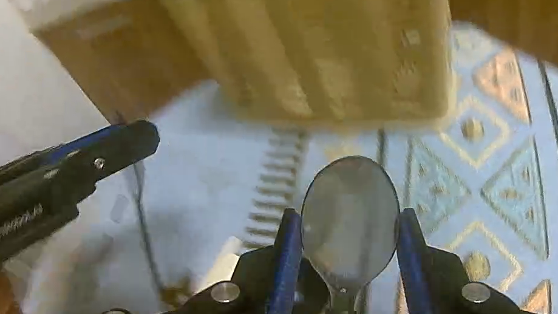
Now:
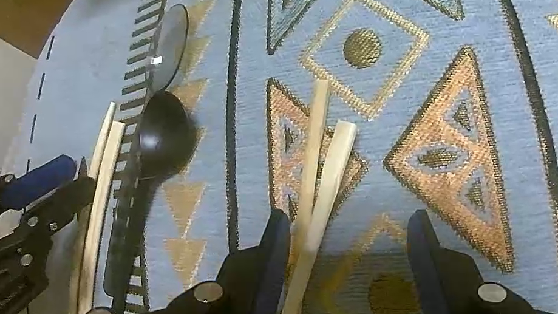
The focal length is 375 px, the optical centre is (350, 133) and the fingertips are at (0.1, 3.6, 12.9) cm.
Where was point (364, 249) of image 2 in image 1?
out of view
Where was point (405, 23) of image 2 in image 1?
[508, 256]
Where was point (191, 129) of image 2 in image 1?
[322, 288]
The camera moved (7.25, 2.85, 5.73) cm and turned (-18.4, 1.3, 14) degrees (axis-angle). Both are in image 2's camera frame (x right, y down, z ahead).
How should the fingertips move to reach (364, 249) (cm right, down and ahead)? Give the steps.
In image 1: out of view, so can't triangulate
Depth by eye: about 13.4 cm
Right of the camera: about 0.5 cm
Down from the camera: about 4.3 cm
Offset = (right, down, depth) - fingertips = (0.5, 4.3, 13.4) - (0.1, 3.6, 12.9) = (0.4, 0.7, 0.5) cm
If I closed now, would that point be between the fingertips? yes
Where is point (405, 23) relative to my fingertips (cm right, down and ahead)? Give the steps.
In image 1: (508, 256)
Lens distortion: too large to triangulate
Depth by eye: about 15.3 cm
Right of the camera = (x - centre x) * depth / focal length = (405 - 350) * 15.3 / 375 = 2.2 cm
Down from the camera = (y - centre y) * depth / focal length = (23 - 133) * 15.3 / 375 = -4.5 cm
Offset = (right, down, depth) - fingertips = (2.2, -4.5, 15.3) - (0.1, 3.6, 12.9) = (2.1, -8.1, 2.4) cm
If I closed now, would that point be between the fingertips? no
